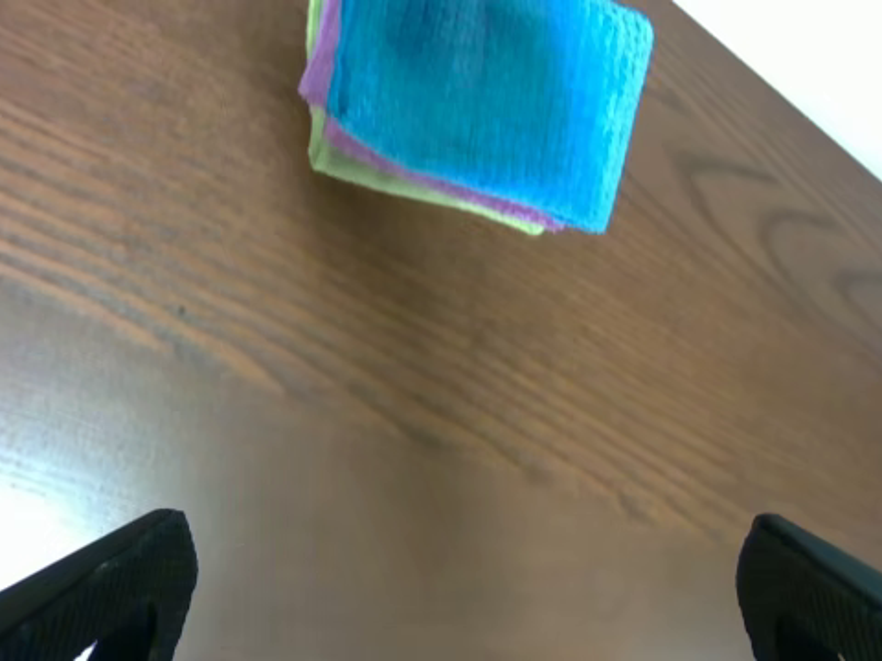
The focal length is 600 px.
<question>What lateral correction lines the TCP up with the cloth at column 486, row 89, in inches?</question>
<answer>0.5 inches right</answer>
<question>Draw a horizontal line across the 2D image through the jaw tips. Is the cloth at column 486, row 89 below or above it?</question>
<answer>above</answer>
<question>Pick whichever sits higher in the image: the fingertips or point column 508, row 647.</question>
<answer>the fingertips</answer>
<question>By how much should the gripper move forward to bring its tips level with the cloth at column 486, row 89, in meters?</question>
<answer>0.228 meters</answer>
